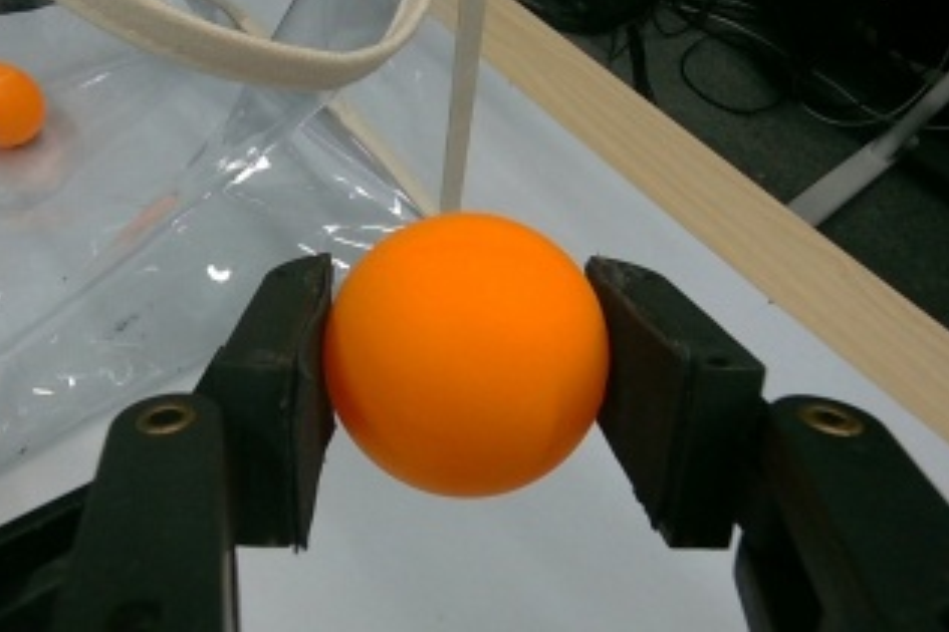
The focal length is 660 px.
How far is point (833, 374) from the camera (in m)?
0.316
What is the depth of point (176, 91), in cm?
37.0
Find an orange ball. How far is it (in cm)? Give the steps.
Position in the image: (13, 97)
Endpoints: (15, 67), (15, 145)
Size in the image = 145 - 67 = 78 px
Actual size ~ 3.7 cm
Distance from the camera = focal length * actual size / size in the image = 660 * 3.7 / 78 = 31.3 cm
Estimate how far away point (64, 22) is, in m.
0.387
